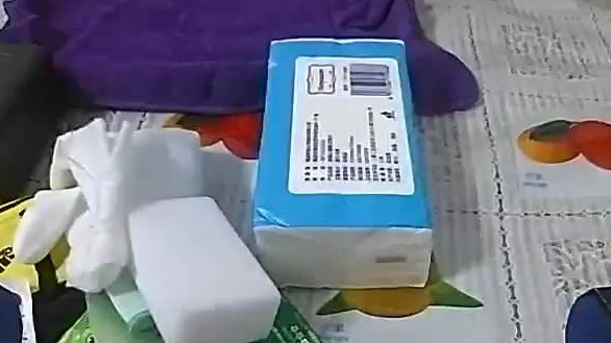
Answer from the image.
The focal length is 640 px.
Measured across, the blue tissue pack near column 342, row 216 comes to 0.09 meters.
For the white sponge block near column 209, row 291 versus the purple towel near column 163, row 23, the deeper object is the purple towel.
